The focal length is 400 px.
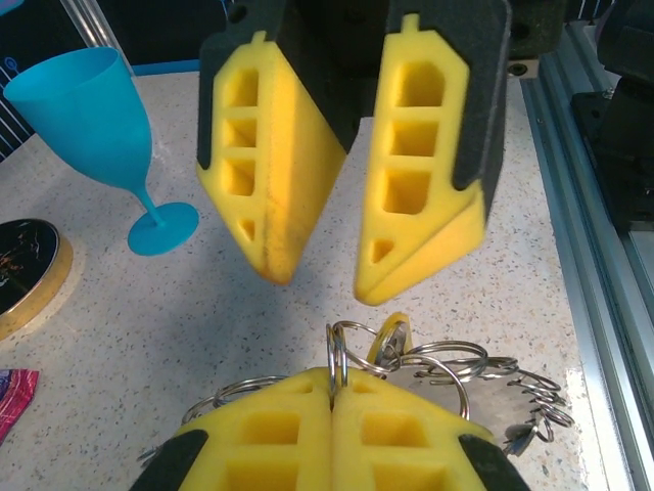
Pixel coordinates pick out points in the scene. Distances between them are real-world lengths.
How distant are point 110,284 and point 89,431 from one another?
135mm

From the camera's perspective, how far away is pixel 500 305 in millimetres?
287

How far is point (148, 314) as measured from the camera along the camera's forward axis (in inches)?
13.25

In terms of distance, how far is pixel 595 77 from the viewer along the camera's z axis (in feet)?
1.512

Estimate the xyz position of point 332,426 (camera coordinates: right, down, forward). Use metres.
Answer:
(0.001, 0.030, 0.067)

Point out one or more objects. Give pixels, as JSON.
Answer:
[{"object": "yellow-headed key", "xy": [395, 336]}]

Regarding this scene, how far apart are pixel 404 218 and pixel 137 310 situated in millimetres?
318

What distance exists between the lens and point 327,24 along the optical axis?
0.384 ft

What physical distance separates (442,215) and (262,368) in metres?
0.235

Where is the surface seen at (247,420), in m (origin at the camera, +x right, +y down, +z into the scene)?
(-0.014, 0.031, 0.070)

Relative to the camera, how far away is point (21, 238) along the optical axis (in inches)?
15.85

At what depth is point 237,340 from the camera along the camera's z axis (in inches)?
12.04

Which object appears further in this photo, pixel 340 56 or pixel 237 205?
pixel 340 56

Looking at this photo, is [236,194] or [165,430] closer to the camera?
[236,194]

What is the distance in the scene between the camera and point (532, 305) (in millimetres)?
282

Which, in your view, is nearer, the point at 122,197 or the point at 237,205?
the point at 237,205

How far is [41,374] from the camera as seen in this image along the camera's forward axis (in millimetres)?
313

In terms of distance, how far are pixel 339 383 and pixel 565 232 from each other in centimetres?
31.1
